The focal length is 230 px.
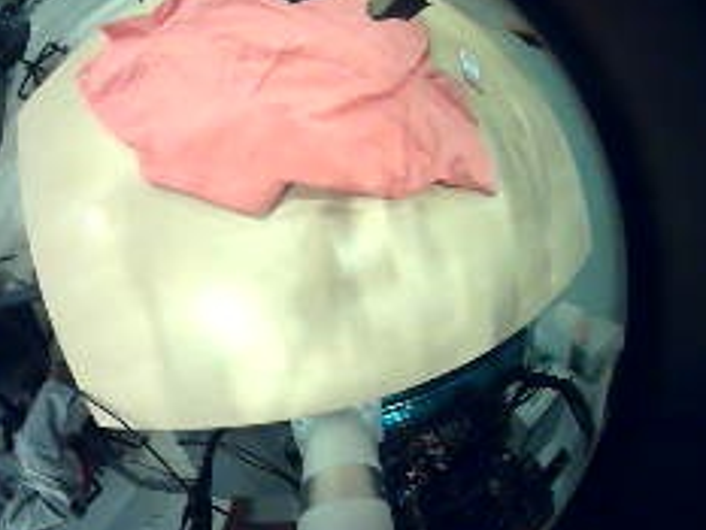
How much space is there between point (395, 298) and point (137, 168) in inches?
13.76

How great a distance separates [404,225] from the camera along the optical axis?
0.27m

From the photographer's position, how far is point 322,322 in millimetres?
254

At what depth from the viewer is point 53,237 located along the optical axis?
0.13m

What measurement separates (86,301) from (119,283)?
83mm

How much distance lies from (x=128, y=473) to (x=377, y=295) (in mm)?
2272

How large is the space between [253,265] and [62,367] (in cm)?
122.6

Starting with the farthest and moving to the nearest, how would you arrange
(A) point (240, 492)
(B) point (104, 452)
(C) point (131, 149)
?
(B) point (104, 452) > (A) point (240, 492) > (C) point (131, 149)

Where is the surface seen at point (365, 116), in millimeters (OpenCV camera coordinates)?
(31, -167, 257)

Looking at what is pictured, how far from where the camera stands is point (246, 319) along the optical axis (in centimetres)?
23.0

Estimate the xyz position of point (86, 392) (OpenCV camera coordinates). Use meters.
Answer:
(-0.416, 0.230, 0.157)

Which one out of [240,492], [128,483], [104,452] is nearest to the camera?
[240,492]

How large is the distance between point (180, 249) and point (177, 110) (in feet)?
0.56

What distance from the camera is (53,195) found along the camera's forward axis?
129mm

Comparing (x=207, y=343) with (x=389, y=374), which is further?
(x=389, y=374)

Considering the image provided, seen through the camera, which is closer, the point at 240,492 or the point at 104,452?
the point at 240,492

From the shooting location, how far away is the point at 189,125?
183 mm

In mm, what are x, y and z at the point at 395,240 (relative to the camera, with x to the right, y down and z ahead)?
(47, -26, 270)

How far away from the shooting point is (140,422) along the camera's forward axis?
0.633 ft

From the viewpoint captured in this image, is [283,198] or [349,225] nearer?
[283,198]

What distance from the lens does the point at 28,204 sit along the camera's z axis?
0.10 meters

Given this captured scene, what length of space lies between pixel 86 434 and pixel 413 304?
4.952 feet

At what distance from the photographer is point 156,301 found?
0.20m
